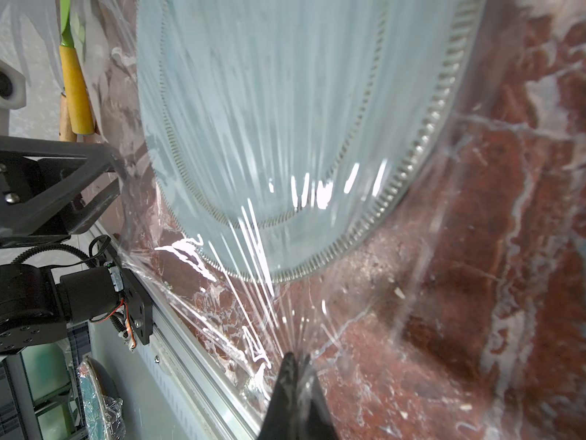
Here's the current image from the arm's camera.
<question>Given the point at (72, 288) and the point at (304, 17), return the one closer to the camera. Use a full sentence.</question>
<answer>Between the point at (304, 17) and the point at (72, 288), the nearer to the camera turns out to be the point at (304, 17).</answer>
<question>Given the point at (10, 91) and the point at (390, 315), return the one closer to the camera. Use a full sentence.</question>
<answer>Between the point at (390, 315) and the point at (10, 91), the nearer to the camera turns out to be the point at (390, 315).</answer>
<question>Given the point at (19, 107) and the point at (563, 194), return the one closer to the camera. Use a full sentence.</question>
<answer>Between the point at (563, 194) and the point at (19, 107), the nearer to the camera turns out to be the point at (563, 194).</answer>
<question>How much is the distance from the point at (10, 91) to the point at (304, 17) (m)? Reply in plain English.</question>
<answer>Straight-line distance, the point at (10, 91) to the point at (304, 17): 0.26 m.</answer>
